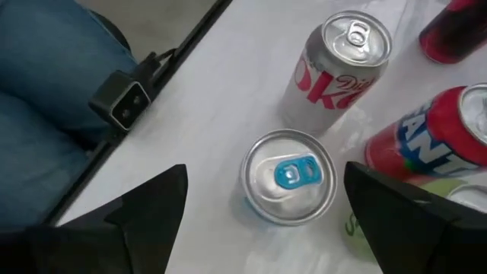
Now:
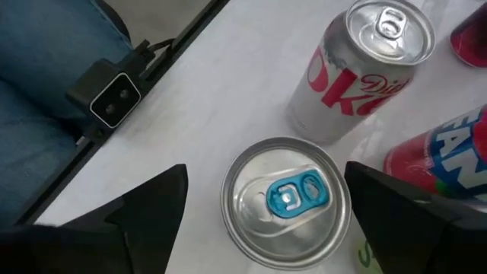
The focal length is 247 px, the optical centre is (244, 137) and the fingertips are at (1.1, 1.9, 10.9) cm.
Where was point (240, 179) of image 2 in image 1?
[255, 160]
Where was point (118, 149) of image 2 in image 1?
[132, 149]
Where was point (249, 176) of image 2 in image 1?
[262, 158]
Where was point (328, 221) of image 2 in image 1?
[320, 192]
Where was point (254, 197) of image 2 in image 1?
[265, 172]
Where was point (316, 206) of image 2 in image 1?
[312, 182]
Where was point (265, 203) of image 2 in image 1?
[274, 177]
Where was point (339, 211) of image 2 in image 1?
[328, 186]
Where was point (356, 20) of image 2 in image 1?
[331, 31]
